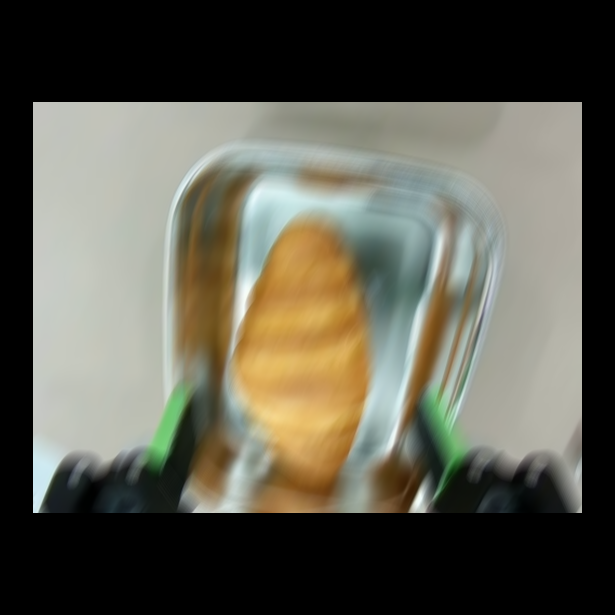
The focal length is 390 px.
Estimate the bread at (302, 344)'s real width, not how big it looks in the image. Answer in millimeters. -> About 64 mm
